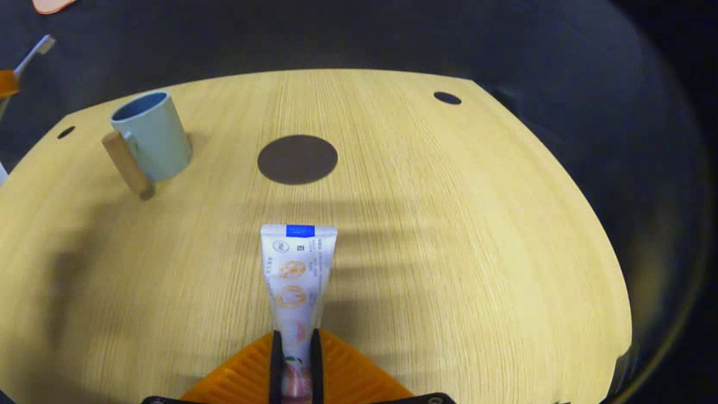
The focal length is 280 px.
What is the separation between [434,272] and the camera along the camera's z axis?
0.234 meters

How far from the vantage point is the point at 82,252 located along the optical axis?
18.5cm

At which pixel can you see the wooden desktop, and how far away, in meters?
[445, 258], 0.244 meters

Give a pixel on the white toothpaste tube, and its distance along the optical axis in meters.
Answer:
[296,267], 0.144 meters

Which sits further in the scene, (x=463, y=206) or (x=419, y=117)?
(x=419, y=117)

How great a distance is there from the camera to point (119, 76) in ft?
1.320

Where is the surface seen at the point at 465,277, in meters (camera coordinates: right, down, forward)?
(0.101, 0.075, 0.233)

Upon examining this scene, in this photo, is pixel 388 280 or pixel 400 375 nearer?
pixel 400 375

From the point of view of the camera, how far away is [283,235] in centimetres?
15.2

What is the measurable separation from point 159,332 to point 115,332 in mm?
50

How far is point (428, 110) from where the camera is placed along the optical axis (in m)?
0.436

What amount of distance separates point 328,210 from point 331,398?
8.14 inches

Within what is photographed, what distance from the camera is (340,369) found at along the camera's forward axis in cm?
9.9

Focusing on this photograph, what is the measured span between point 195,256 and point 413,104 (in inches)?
16.34

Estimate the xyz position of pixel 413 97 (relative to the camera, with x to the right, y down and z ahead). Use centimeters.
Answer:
(10.7, -20.9, 46.2)

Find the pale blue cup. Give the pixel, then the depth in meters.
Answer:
(152,135), 0.231 meters

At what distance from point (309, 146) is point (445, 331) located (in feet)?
0.910

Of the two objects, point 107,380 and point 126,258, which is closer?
point 107,380

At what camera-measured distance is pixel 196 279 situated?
0.649ft

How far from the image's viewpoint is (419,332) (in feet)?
0.637

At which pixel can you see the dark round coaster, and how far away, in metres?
[296, 159], 0.316 metres
